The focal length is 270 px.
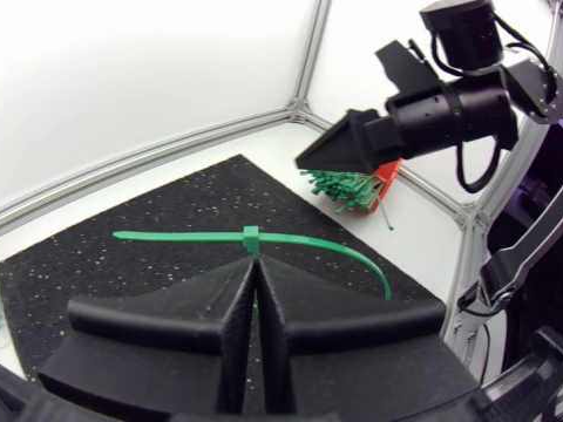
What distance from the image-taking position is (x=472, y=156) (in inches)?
24.12

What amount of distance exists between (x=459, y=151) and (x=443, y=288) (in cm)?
39.6

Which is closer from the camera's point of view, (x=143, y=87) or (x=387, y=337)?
(x=387, y=337)

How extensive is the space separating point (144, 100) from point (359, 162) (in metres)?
0.482

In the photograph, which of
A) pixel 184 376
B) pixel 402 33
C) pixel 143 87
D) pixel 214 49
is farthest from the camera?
pixel 402 33

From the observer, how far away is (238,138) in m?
0.728

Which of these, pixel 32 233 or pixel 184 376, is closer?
pixel 184 376

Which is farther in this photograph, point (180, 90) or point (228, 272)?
point (180, 90)

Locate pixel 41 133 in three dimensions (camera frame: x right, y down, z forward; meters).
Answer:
(-0.436, -0.136, 0.323)

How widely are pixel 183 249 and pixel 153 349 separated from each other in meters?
0.392

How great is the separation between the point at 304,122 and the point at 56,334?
0.905 metres

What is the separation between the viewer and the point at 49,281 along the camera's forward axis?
0.279 meters

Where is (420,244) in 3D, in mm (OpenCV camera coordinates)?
(327, 82, 563)

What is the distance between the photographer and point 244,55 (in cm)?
61.0

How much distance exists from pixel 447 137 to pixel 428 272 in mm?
409

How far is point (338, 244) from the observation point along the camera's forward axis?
0.485 m

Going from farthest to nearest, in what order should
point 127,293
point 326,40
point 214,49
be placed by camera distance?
point 326,40
point 214,49
point 127,293

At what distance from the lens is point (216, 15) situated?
1.535ft

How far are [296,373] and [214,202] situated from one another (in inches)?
19.01

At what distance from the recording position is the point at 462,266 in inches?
19.60

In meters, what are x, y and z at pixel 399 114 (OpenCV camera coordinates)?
(0.097, -0.075, 0.189)

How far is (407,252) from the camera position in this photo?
0.533m

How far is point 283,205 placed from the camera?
54.0 cm
